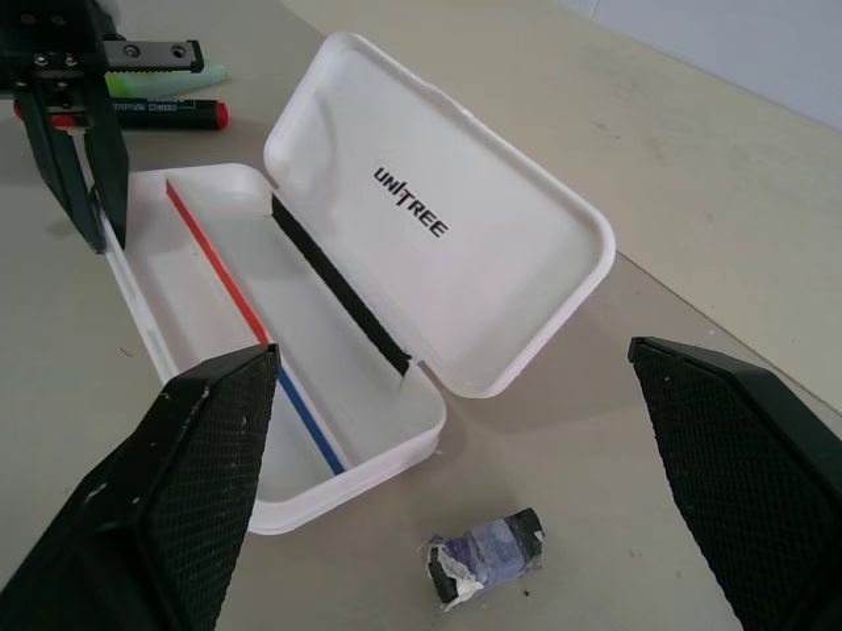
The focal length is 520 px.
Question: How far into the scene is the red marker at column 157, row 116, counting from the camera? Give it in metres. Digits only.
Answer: 0.339

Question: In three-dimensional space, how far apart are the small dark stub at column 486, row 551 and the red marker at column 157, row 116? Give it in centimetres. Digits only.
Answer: 33.2

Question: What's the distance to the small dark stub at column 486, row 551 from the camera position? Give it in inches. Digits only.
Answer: 7.0

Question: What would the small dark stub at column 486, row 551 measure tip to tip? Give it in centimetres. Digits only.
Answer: 4.3

